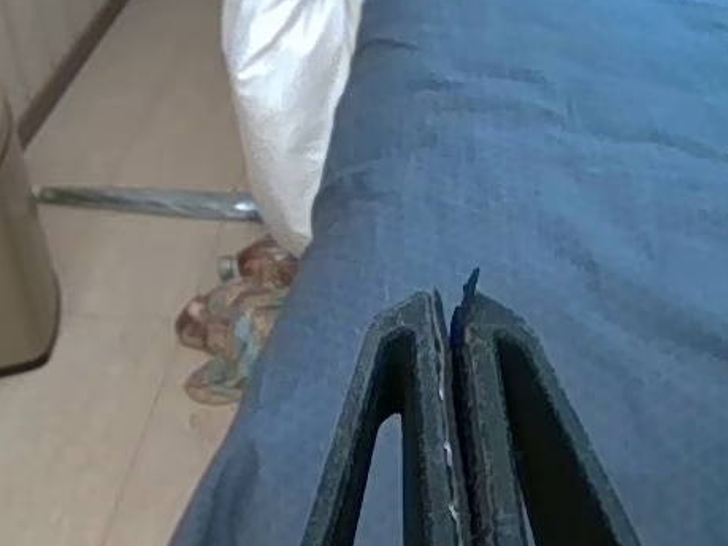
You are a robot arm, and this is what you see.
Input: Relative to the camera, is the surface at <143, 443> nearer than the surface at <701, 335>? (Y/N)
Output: N
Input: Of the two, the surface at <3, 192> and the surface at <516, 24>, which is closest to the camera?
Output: the surface at <516, 24>
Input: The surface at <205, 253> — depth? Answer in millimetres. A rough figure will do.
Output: about 1224 millimetres
